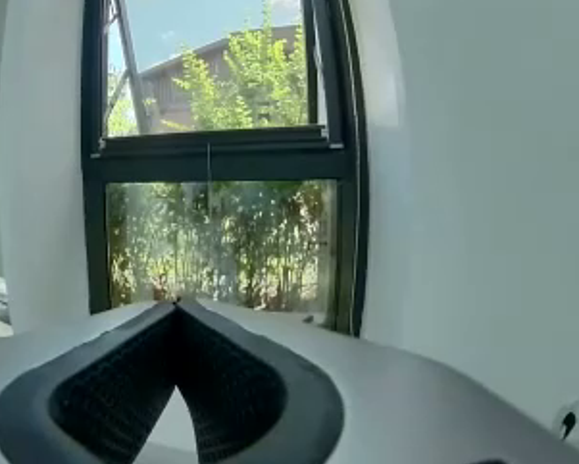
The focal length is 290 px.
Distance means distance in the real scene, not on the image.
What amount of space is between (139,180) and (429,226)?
69.0 centimetres

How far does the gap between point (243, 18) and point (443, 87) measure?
638 mm

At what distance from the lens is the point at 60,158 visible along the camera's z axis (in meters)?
0.56

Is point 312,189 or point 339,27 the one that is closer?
point 339,27

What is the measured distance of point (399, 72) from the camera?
463mm

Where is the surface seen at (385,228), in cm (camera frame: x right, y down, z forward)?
(19.7, -0.4, 63.7)

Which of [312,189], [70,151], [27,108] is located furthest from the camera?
[312,189]

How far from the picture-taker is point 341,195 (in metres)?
0.80

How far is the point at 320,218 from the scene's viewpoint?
88.6 centimetres

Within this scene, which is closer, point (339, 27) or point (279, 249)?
point (339, 27)

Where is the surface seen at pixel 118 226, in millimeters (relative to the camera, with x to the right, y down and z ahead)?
(-552, 2, 857)

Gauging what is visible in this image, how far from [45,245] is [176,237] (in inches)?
15.91

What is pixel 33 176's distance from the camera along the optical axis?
469mm

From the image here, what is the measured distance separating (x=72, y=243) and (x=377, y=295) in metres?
0.77

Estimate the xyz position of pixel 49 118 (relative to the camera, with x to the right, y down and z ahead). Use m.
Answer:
(-0.559, -0.252, 0.493)

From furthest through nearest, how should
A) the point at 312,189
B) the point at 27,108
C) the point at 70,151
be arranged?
the point at 312,189
the point at 70,151
the point at 27,108

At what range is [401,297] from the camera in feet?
1.84

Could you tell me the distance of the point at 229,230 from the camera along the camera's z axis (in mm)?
881

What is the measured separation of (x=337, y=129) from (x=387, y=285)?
37.2 cm

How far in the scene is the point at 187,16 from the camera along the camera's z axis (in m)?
0.73

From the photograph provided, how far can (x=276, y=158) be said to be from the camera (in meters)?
0.73

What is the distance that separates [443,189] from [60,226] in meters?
0.83
